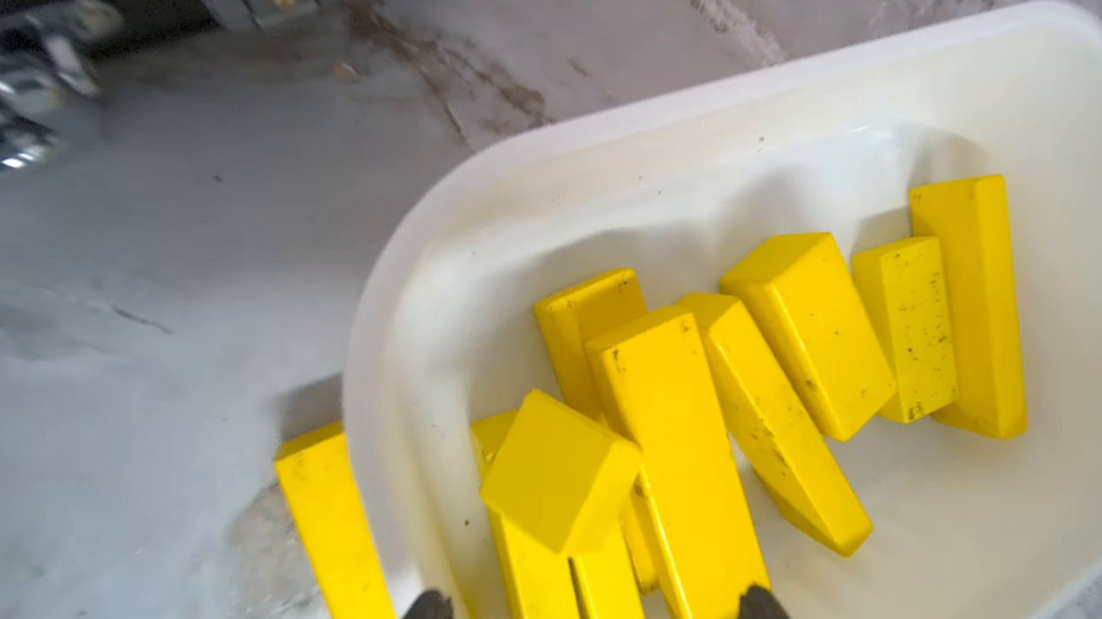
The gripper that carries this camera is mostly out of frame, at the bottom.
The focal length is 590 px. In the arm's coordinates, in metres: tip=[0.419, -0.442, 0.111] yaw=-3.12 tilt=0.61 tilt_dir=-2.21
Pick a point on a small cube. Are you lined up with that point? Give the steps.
Small cube: pixel (559, 464)
Going straight down, the gripper lands at: (524, 518)
Error right in the image ≈ 0.008 m
Error up in the image ≈ 0.011 m
Image right, in the arm's axes = (cos(yaw), sin(yaw)) = (cos(-3.12), sin(-3.12)) = (-1.000, -0.022)
Image up, in the arm's axes = (-sin(yaw), cos(yaw)) = (0.022, -1.000)
Move = error right * image right + error up * image up = 0.008 * (-1.000, -0.022) + 0.011 * (0.022, -1.000) = (-0.008, -0.011) m
Target = tip + move = (0.419, -0.442) + (-0.008, -0.011) = (0.411, -0.453) m
Length of the move = sqrt((-0.008)^2 + (-0.011)^2) = 0.014 m
Lined up (within 0.02 m)? 0.014 < 0.02, so yes
